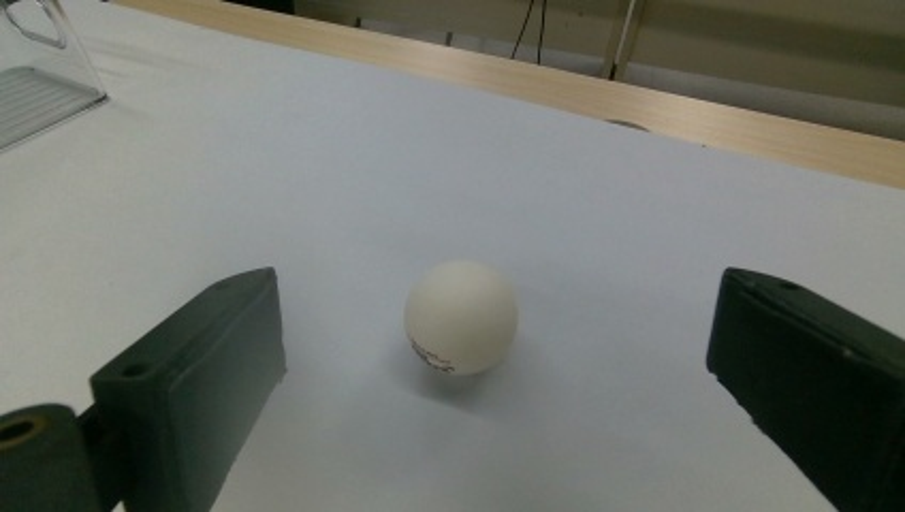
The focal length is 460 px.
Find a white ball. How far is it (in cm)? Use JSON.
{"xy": [459, 304], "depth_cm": 15.2}
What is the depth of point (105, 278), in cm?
20.2
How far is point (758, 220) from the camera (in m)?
0.237
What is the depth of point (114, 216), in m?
0.230
